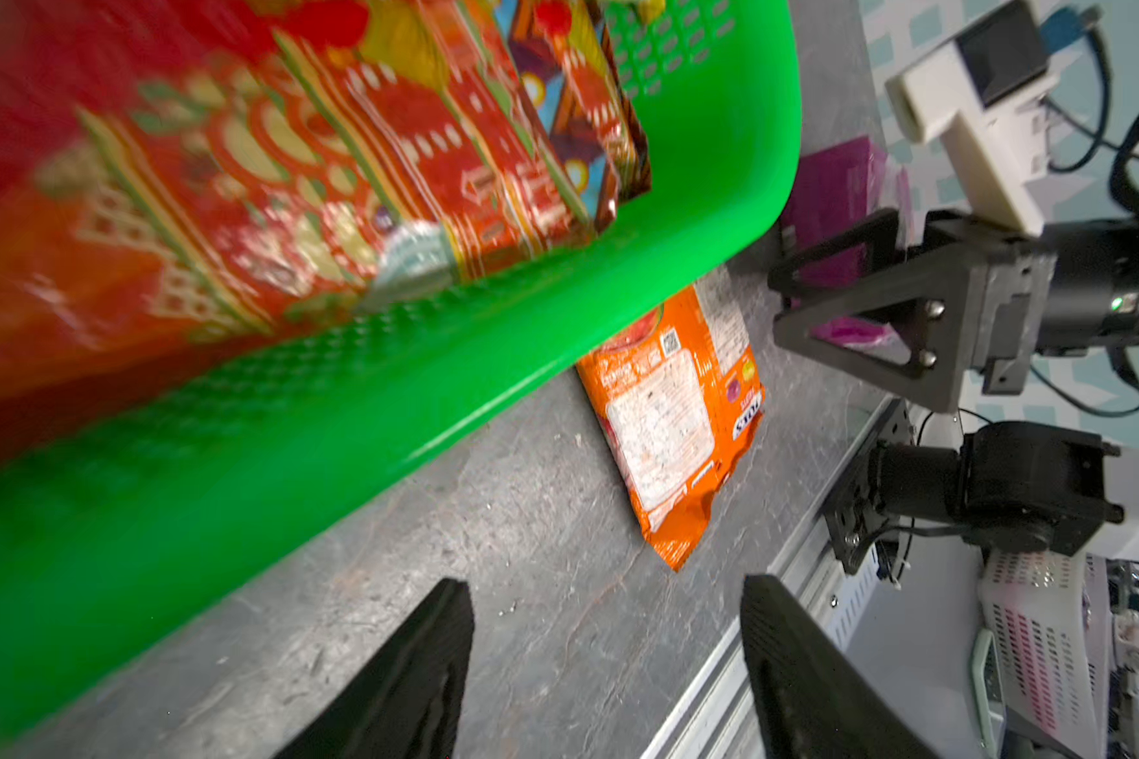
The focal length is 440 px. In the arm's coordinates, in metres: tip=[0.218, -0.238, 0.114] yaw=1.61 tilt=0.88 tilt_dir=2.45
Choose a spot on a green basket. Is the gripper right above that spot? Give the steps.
Green basket: pixel (134, 520)
Where the gripper would land: (441, 524)
Offset right in the image ≈ -0.074 m
Offset up in the image ≈ 0.026 m
Image right, in the arm's axes = (cos(yaw), sin(yaw)) = (cos(1.61), sin(1.61)) = (-0.039, 0.999)
Image up, in the arm's axes = (-sin(yaw), cos(yaw)) = (-0.999, -0.039)
Move = offset right × image right + offset up × image up = -0.074 × (-0.039, 0.999) + 0.026 × (-0.999, -0.039) = (-0.023, -0.075) m
Target = tip + move = (0.218, -0.238) + (-0.023, -0.075) = (0.195, -0.313) m
Distance to move = √((-0.023)² + (-0.075)²) = 0.078 m
Lined up (within 0.02 m)? 0.078 ≥ 0.02, so no
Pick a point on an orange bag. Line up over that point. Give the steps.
Orange bag: pixel (674, 388)
Where the gripper would land: (441, 524)
Offset right in the image ≈ 0.116 m
Offset up in the image ≈ 0.055 m
Image right, in the arm's axes = (cos(yaw), sin(yaw)) = (cos(1.61), sin(1.61)) = (-0.039, 0.999)
Image up, in the arm's axes = (-sin(yaw), cos(yaw)) = (-0.999, -0.039)
Move = offset right × image right + offset up × image up = 0.116 × (-0.039, 0.999) + 0.055 × (-0.999, -0.039) = (-0.059, 0.114) m
Target = tip + move = (0.218, -0.238) + (-0.059, 0.114) = (0.159, -0.124) m
Distance to move = √((-0.059)² + 0.114²) = 0.128 m
Lined up before the move (within 0.02 m)? 0.128 ≥ 0.02, so no
